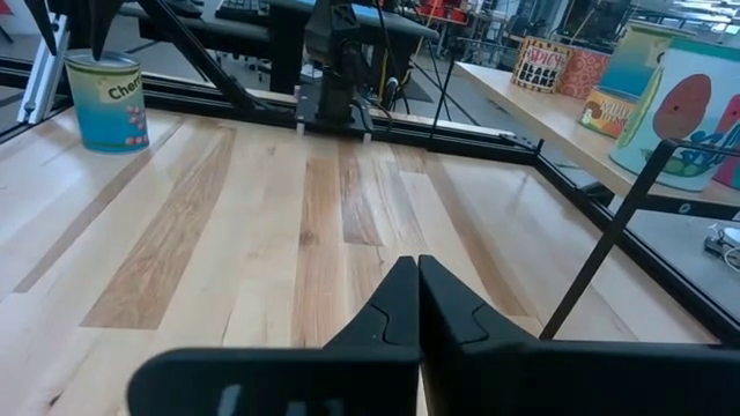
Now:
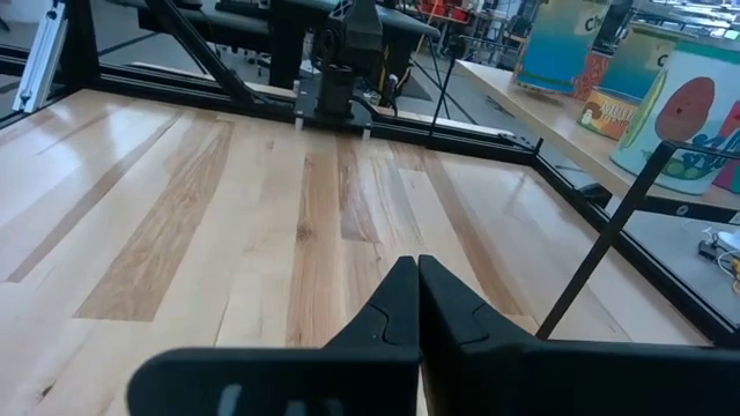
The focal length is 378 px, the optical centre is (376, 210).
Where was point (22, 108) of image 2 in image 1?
[26, 119]
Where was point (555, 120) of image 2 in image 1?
[556, 120]
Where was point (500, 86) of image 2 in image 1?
[499, 86]
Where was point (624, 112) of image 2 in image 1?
[624, 111]
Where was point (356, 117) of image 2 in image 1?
[357, 121]
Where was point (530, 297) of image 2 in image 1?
[534, 298]
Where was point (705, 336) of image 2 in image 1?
[713, 335]
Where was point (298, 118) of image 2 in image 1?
[300, 123]
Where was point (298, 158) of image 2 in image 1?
[300, 163]
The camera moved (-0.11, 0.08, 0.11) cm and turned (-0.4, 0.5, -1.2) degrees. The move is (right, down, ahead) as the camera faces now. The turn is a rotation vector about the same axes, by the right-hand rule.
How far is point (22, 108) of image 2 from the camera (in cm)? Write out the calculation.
Same point in image 1: (26, 119)
Lens distortion: small
Corrected for the turn = (26, 119) rotated by (0.4, -0.5, 1.2) degrees = (21, 108)
Parallax in x = 21 - 22 = -1 px, too small to triangulate
Depth by eye ≈ 44.0 cm
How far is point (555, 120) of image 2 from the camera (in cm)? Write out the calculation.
Same point in image 1: (556, 120)
Lens distortion: small
Corrected for the turn = (556, 120) rotated by (0.4, -0.5, 1.2) degrees = (554, 121)
Parallax in x = 554 - 555 = -1 px, too small to triangulate
Depth by eye ≈ 35.7 cm
